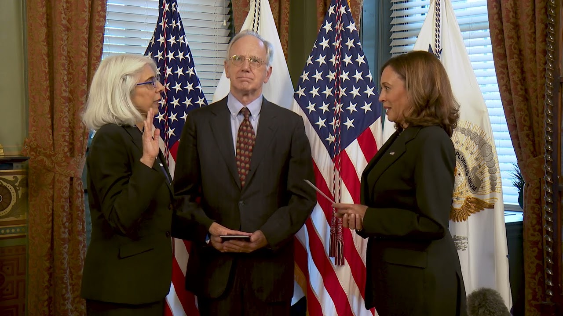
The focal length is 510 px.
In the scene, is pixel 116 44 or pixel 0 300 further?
pixel 116 44

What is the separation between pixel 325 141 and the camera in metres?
2.95

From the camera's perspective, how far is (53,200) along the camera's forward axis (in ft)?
10.2

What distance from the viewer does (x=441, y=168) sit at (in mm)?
1783

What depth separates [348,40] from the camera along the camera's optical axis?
9.85 ft

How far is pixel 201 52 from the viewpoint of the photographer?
399 centimetres

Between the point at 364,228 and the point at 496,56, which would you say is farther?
the point at 496,56

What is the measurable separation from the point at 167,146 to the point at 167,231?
109 cm

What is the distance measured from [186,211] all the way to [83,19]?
5.02 ft

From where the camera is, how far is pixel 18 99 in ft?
10.3

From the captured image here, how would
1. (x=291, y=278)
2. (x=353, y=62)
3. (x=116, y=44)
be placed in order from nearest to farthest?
(x=291, y=278), (x=353, y=62), (x=116, y=44)

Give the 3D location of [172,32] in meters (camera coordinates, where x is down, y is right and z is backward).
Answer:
(-0.78, -0.68, -3.14)

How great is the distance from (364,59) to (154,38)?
1.30 metres

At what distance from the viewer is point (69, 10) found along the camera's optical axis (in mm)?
3125

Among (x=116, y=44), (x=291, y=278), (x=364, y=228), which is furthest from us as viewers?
(x=116, y=44)

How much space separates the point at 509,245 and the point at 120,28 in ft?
10.2

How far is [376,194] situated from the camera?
1967 mm

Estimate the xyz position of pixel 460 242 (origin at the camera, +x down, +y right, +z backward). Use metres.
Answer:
(0.48, 1.02, -2.87)

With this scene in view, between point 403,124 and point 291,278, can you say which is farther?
point 291,278

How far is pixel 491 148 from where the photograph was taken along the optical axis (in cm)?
283

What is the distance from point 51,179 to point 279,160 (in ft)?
5.05

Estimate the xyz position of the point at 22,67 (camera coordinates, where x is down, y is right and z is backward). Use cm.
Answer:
(-56, -161, -315)

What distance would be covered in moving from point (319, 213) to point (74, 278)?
1.59 meters
